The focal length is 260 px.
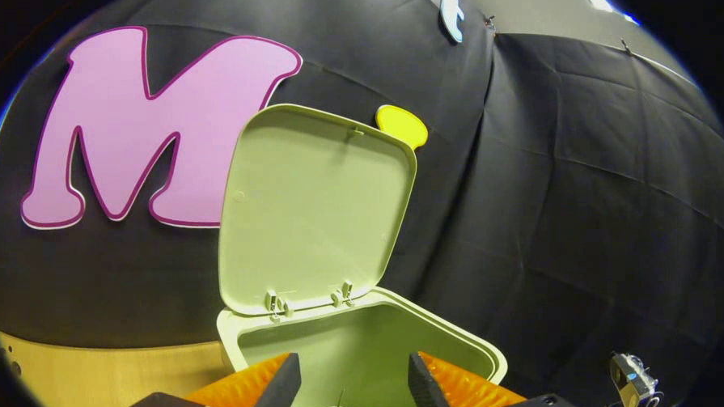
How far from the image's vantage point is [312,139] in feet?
0.630

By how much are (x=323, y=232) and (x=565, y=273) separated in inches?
35.90

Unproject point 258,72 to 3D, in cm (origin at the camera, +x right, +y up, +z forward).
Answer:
(-13.8, 21.5, 29.9)

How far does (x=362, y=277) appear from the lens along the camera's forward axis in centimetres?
26.8

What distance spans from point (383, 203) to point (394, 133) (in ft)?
0.897

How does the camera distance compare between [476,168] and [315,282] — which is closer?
[315,282]

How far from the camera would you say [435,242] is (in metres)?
0.632

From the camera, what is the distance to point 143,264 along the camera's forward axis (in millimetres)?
261

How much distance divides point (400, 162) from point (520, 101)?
2.166ft

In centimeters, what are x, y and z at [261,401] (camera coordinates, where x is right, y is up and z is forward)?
(-3.7, -8.0, 6.2)

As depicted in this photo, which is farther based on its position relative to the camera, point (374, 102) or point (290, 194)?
point (374, 102)

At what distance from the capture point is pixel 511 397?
57 mm

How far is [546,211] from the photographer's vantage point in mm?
666

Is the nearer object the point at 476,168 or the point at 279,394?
the point at 279,394

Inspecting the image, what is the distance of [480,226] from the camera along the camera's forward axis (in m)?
0.598

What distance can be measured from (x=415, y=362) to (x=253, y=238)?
0.146 m

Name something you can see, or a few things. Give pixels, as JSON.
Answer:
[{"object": "open bin", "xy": [362, 364]}, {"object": "black cloth wall", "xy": [604, 188]}]

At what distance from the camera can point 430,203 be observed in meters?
0.602
